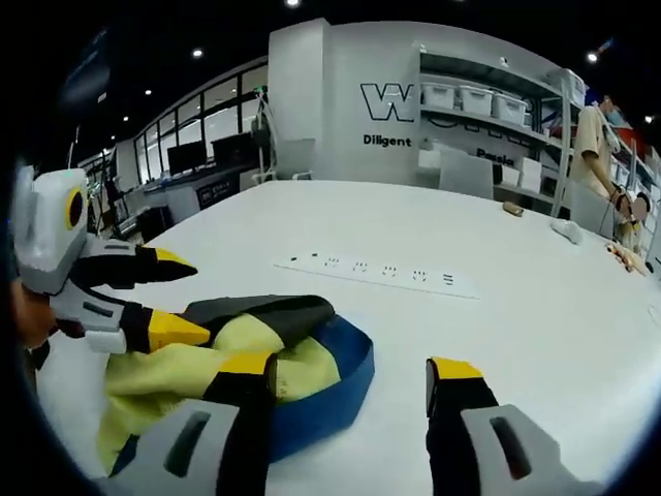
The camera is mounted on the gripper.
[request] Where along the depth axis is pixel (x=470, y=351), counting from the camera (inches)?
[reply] 7
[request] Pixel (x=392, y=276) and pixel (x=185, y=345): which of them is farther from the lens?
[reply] pixel (x=392, y=276)
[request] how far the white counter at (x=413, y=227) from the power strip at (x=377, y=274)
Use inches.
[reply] 7
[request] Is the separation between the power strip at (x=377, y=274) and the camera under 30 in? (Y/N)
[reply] Y
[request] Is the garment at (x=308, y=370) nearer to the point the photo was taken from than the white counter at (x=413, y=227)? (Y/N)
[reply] Y
